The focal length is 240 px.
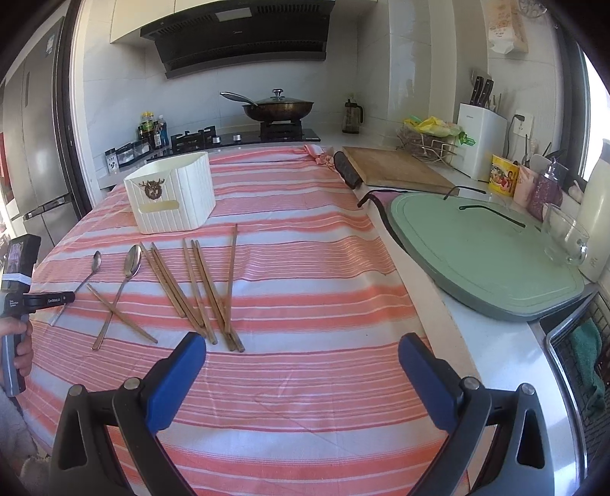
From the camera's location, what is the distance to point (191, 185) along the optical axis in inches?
14.41

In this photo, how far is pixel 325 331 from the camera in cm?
23.9

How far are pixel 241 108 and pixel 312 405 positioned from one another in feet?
4.600

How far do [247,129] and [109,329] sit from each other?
1284mm

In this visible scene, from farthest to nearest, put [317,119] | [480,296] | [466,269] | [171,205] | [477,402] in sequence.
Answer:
1. [317,119]
2. [171,205]
3. [466,269]
4. [480,296]
5. [477,402]

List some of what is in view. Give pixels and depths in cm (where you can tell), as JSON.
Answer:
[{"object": "wooden board", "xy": [393, 168], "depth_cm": 46.3}, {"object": "glass mug", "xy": [563, 235]}, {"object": "pan", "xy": [278, 104], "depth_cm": 78.0}, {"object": "green cutting board", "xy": [485, 256], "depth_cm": 21.7}]

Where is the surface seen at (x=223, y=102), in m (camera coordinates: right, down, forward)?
(-0.439, -0.920, 1.056)

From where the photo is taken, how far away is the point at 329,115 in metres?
1.131

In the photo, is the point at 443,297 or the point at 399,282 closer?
the point at 443,297

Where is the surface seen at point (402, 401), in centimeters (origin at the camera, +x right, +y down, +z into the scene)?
(9.1, 12.3, 17.0)

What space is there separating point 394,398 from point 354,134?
1.195 m

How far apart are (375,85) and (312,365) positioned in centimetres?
108.8

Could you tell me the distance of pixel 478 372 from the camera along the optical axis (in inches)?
5.07

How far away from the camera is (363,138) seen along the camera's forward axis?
94.4 centimetres

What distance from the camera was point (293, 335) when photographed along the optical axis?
237mm

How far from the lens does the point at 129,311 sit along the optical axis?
251 millimetres

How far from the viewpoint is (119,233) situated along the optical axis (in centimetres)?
41.5

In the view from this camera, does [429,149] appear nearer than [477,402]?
No
